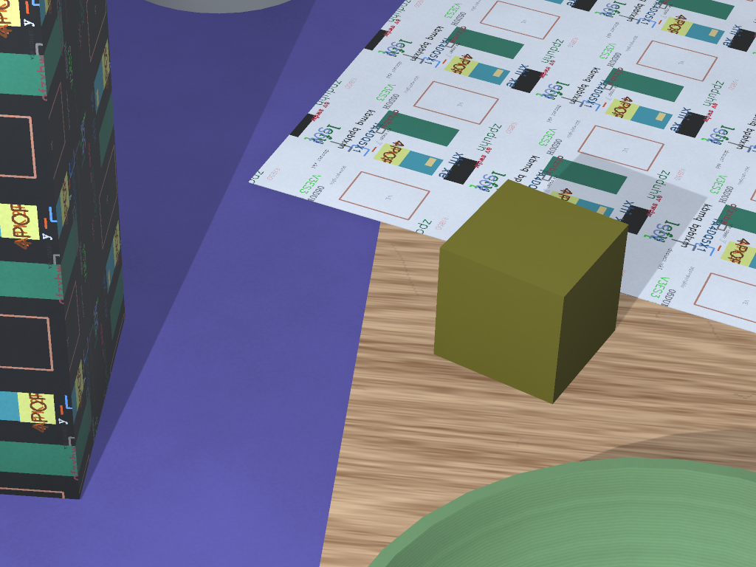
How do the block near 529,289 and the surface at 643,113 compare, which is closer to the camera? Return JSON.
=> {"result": "block near 529,289"}
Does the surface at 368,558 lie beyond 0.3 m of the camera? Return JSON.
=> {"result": true}
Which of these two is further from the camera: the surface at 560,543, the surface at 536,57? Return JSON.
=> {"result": "surface at 536,57"}
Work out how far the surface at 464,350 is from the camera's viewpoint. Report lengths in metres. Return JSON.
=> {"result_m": 0.535}
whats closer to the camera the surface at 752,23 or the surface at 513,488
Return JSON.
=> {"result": "surface at 513,488"}
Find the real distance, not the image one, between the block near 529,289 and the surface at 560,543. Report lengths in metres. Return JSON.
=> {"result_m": 0.077}
